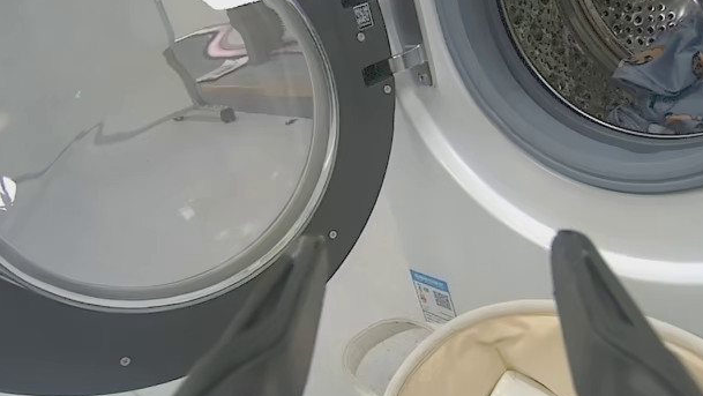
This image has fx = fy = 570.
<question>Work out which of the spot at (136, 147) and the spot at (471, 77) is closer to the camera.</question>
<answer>The spot at (136, 147).</answer>
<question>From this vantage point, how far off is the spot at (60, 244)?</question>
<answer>44.2 centimeters.</answer>
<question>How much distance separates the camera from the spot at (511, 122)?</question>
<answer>52.6 centimeters.</answer>
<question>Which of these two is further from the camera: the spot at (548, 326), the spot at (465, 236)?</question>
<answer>The spot at (465, 236).</answer>
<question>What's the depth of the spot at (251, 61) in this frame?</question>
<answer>47.0 centimeters.</answer>
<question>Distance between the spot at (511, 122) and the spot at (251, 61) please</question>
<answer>24.2 centimeters.</answer>
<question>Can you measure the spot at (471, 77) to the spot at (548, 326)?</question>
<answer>24.7 centimeters.</answer>
